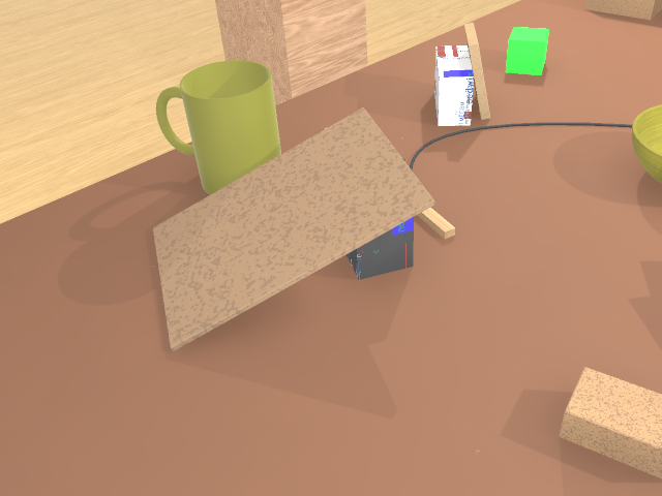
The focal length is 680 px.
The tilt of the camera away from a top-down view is 52°.
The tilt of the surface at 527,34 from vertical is 90°.
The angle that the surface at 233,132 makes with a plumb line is 0°.
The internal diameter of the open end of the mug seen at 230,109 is 8 centimetres.
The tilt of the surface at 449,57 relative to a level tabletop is 0°.
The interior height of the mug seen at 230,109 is 10 centimetres.
